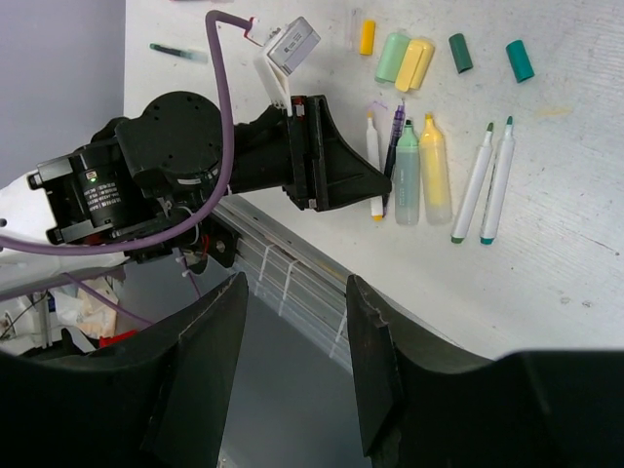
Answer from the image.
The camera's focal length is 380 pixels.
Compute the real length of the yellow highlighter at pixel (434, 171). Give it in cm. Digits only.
10.5
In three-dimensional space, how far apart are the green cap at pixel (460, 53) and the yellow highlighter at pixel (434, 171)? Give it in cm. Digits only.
10.2
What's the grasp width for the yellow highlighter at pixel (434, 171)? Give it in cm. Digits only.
2.3
